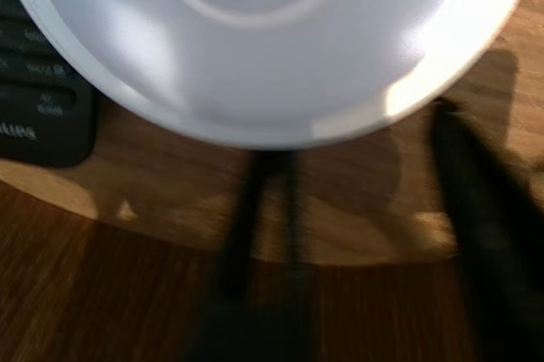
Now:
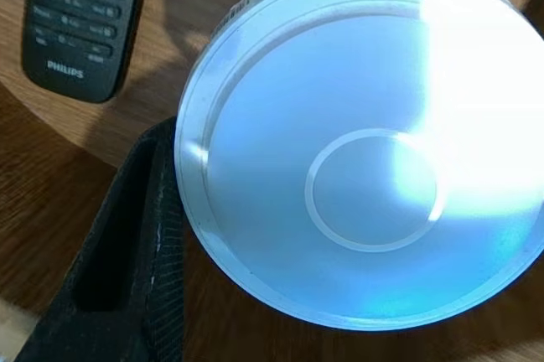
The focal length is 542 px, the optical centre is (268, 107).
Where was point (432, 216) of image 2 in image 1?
moved
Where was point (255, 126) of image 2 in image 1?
moved
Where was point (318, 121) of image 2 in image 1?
moved
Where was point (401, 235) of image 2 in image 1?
moved
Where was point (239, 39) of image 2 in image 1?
moved
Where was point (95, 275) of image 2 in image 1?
on the gripper
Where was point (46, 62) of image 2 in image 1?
out of view
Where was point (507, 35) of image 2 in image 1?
out of view
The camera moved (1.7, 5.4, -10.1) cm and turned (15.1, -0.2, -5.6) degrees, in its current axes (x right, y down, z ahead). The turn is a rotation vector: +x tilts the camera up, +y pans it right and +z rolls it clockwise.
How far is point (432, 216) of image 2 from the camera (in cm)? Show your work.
Same point in image 1: it moved, so can't triangulate
Estimated depth ≈ 8.8 cm
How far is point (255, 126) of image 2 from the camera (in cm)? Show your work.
Same point in image 1: it moved, so can't triangulate
Estimated depth ≈ 8.6 cm
